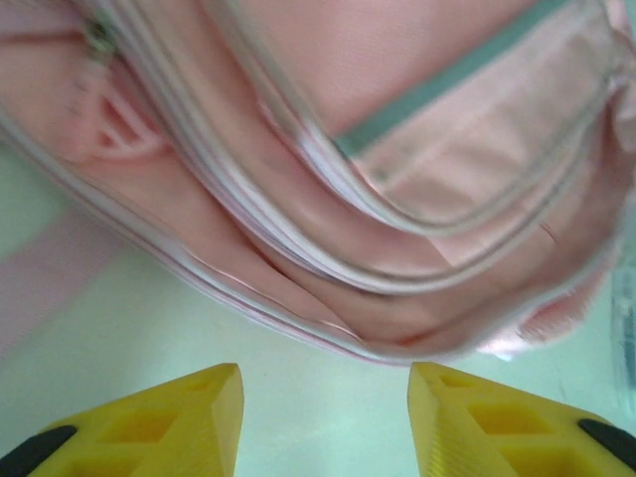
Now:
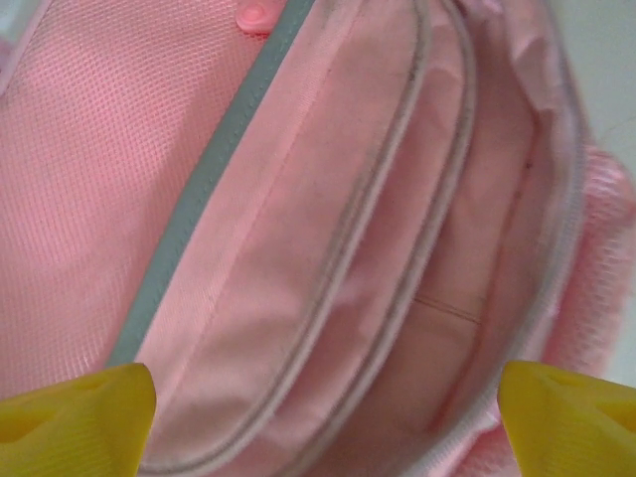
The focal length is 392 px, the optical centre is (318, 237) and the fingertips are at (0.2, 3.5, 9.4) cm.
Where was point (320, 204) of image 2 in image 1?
[550, 111]
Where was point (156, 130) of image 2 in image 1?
out of view
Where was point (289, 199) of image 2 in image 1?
[534, 95]
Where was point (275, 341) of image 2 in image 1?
[503, 171]
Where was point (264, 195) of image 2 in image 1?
[524, 80]
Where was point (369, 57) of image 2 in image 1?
[588, 52]
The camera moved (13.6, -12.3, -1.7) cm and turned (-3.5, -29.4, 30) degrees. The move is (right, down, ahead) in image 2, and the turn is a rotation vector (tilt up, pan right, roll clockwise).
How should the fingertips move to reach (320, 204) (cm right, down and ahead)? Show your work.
In image 1: (550, 111)
Lens distortion: small
With the camera's turn undone = (550, 111) rotated by (3.5, 29.4, -30) degrees = (790, -237)
Parallax in x = 790 - 320 = 470 px
Pixels from centre = 790 - 318 = 472 px
Depth = (focal length * move right - pixels from centre * move ahead) / parallax = (392 * 13.6 - 472 * (-1.7)) / 470 = (5331.2 - (-802.4)) / 470 = 6133.6 / 470 = 13.1 cm
Right of the camera = (x - centre x) * depth / focal length = (320 - 318) * 13.1 / 392 = 0.1 cm
Down from the camera = (y - centre y) * depth / focal length = (204 - 237) * 13.1 / 392 = -1.1 cm
From the fingertips = (right, down, depth) - fingertips = (0.1, -1.1, 13.1) - (0.2, 3.5, 9.4) = (-0.1, -4.6, 3.7) cm
Between the fingers? no
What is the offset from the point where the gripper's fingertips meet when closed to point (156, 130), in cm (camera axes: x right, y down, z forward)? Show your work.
In image 1: out of view, so can't triangulate
Estimated depth: about 14.5 cm
Right of the camera = (x - centre x) * depth / focal length = (156 - 318) * 14.5 / 392 = -6.0 cm
Down from the camera = (y - centre y) * depth / focal length = (130 - 237) * 14.5 / 392 = -4.0 cm
From the fingertips = (right, down, depth) - fingertips = (-6.0, -4.0, 14.5) - (0.2, 3.5, 9.4) = (-6.2, -7.5, 5.1) cm
Between the fingers? no
